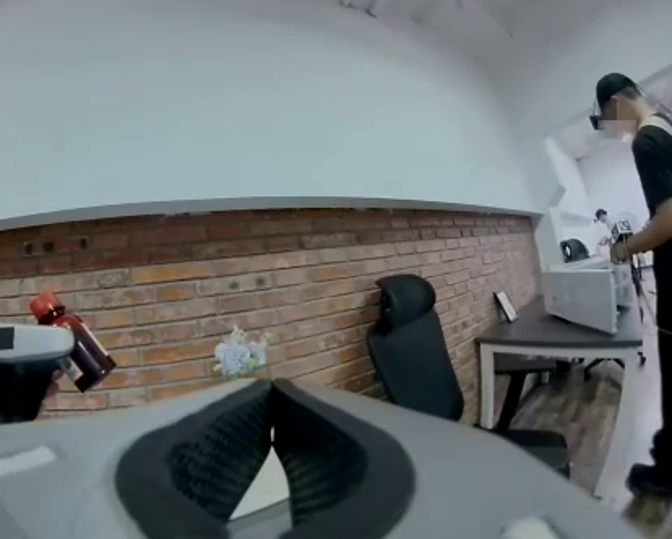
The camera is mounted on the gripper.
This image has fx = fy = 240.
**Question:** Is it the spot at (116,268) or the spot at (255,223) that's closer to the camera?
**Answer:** spot at (116,268)

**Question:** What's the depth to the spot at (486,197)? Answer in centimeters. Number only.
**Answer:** 132.8

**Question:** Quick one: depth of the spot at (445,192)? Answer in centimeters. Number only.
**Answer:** 110.2

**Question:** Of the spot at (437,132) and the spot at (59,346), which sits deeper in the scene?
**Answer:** spot at (437,132)

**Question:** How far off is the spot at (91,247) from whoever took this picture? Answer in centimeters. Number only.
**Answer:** 48.1

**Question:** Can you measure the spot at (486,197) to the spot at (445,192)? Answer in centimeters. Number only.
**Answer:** 42.4

